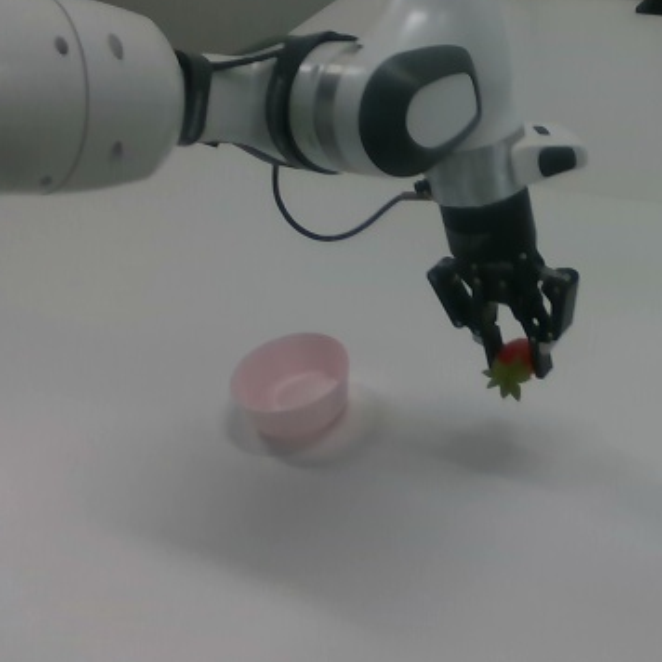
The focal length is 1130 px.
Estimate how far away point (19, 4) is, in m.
0.576
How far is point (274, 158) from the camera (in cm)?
86.0
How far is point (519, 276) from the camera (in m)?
0.928
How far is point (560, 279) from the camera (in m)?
0.914
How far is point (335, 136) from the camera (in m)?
0.783
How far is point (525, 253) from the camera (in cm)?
91.5
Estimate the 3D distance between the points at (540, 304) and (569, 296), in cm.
3.5
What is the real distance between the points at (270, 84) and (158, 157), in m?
0.195
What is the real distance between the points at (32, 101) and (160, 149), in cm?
8.6
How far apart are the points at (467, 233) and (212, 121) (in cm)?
22.0
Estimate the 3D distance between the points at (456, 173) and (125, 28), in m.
0.315
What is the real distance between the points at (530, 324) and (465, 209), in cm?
11.5
